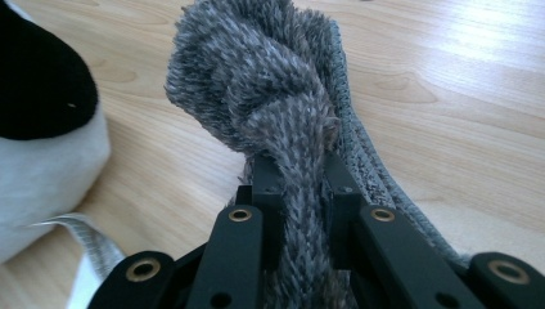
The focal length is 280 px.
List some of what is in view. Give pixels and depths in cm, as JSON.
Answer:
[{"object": "white fabric tag", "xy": [97, 247], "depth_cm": 16.0}, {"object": "grey cloth", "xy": [257, 83], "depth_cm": 8.7}]

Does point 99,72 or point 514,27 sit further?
point 99,72

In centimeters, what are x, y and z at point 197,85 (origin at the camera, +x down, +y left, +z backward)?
(-2.4, 2.6, -9.9)

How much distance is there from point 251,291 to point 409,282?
0.028m

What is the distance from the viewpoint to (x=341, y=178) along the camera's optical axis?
83 mm

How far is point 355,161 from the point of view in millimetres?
141

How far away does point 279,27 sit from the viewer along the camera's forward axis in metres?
0.090

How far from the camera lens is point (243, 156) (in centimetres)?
17.5

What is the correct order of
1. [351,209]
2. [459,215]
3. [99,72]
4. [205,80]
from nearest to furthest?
1. [351,209]
2. [205,80]
3. [459,215]
4. [99,72]

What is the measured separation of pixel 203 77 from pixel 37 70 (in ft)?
0.259

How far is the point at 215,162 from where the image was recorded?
6.96 inches

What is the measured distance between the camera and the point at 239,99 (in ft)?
0.298

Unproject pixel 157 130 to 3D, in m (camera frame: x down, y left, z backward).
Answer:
(-0.017, 0.081, -0.197)

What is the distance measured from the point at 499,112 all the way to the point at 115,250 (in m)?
0.236

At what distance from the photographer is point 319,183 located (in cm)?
8.4

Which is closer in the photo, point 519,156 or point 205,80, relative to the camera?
point 205,80

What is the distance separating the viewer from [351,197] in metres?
0.075

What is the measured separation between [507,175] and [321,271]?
0.129 m
